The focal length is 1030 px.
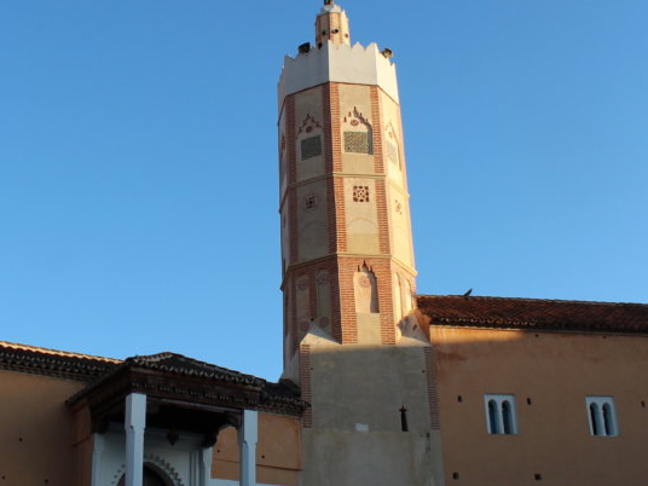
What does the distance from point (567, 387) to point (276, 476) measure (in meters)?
6.93

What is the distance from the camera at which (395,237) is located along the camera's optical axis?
922 inches

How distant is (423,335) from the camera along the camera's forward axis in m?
22.7

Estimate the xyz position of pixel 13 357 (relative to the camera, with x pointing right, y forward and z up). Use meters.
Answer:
(-5.55, 18.13, -2.05)

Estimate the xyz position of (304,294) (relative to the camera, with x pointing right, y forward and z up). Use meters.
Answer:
(-0.45, 22.94, -1.14)

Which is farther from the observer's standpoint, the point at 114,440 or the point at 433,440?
the point at 433,440

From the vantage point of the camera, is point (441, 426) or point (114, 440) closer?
point (114, 440)

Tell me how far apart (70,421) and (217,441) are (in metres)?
2.77

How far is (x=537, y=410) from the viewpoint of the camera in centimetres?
2263

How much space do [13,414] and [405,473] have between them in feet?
26.3

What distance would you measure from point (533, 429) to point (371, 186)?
20.8 feet

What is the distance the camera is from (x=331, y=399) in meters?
21.6

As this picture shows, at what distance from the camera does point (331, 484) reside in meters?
20.9

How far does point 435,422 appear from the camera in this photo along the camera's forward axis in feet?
71.6

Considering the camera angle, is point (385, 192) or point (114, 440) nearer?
point (114, 440)

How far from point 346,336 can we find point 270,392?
86.8 inches

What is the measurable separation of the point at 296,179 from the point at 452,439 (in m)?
6.80

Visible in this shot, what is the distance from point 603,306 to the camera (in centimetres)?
2598

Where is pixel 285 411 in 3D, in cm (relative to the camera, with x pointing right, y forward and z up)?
(-78, 2108, -344)

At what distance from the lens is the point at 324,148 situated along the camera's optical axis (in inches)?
936

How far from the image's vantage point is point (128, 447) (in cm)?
1603
